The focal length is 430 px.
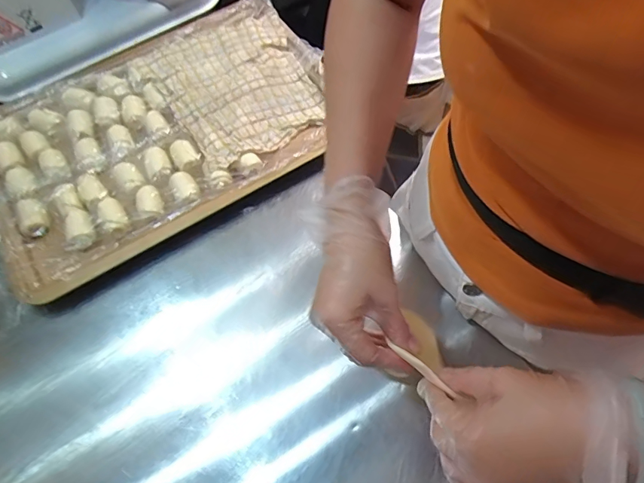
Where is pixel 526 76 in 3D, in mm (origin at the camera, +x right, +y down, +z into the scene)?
(97, -78, 209)

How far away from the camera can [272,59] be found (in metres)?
0.651

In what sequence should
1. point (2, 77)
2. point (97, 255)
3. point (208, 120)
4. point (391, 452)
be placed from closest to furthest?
point (391, 452)
point (97, 255)
point (208, 120)
point (2, 77)

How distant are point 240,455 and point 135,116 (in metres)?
1.257

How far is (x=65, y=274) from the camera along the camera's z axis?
0.494 m

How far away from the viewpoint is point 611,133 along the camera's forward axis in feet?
0.632

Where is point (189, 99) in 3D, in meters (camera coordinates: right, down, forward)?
(-0.183, -0.195, 0.612)

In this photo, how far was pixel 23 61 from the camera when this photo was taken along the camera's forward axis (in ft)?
2.304

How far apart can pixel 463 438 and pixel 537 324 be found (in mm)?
151

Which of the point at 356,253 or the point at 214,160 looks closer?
the point at 356,253

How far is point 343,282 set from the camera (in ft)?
0.984

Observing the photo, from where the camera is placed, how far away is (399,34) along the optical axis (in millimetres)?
366

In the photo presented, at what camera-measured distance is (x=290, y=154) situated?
1.891 feet

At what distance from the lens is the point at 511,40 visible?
19.2 cm

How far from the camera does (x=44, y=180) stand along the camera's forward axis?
573 mm

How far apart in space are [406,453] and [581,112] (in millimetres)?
333

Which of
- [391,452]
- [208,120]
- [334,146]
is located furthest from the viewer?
[208,120]

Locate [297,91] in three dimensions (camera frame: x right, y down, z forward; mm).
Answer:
(-36, -215, 639)

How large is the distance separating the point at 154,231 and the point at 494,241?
0.382 meters

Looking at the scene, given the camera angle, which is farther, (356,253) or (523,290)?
(523,290)

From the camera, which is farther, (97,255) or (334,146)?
(97,255)

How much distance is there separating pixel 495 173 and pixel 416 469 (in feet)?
0.918

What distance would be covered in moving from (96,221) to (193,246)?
117mm
